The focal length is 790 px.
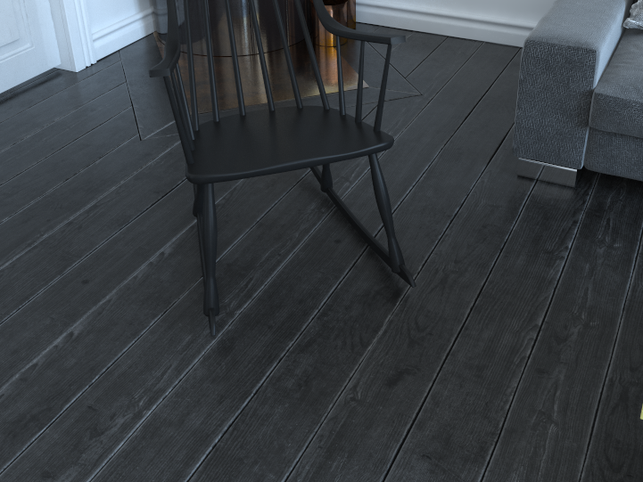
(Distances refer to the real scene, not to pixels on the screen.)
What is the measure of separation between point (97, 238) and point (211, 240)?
56 cm

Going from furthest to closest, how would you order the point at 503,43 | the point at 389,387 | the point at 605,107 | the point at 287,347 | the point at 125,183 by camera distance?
the point at 503,43 → the point at 125,183 → the point at 605,107 → the point at 287,347 → the point at 389,387

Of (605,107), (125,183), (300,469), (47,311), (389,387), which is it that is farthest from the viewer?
(125,183)

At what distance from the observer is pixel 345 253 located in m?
2.21

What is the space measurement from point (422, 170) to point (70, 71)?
5.46 ft

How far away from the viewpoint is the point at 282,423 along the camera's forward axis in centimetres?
174

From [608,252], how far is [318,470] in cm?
105

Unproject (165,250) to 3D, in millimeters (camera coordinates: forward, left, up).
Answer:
(2253, 436, -24)

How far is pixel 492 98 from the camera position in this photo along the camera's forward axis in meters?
3.00

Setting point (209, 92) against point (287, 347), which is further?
point (209, 92)

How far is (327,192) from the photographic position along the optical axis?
2.43 meters

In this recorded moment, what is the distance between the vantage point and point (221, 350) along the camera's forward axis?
6.30 ft

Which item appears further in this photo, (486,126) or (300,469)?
(486,126)

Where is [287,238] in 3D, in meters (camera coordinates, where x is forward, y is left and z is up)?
(2.28, 0.10, 0.01)

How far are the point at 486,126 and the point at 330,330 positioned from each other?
121cm

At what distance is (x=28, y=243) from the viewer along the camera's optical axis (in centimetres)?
230

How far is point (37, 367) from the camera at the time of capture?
1.90 meters

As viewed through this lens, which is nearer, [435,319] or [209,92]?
[435,319]

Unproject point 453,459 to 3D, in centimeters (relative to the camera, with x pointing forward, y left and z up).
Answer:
(164, -27, -43)

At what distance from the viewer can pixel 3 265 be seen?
222 centimetres

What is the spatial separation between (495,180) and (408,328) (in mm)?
761

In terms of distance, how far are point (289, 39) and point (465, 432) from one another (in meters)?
2.26

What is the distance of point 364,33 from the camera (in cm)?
196
